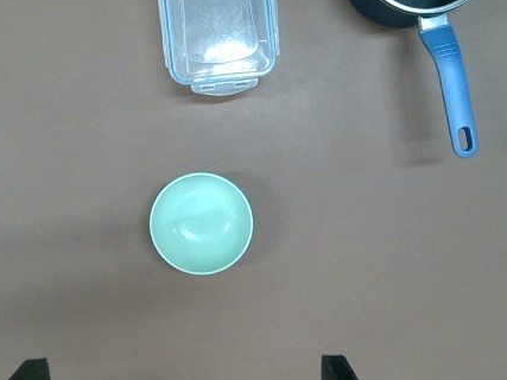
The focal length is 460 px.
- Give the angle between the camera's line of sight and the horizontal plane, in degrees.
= 83
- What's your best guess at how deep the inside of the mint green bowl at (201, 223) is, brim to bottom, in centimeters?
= 2.1
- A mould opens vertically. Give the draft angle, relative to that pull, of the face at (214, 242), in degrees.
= 75
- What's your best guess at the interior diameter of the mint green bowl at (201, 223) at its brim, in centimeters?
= 12.6
